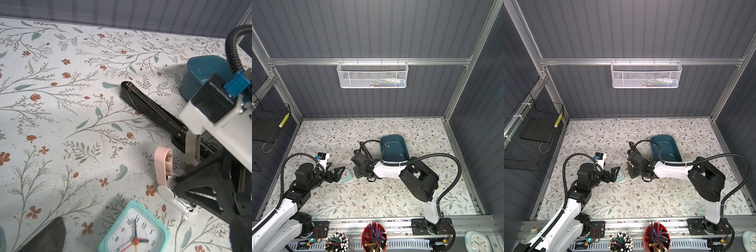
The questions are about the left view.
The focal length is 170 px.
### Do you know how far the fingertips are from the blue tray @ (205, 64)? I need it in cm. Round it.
approx. 42 cm

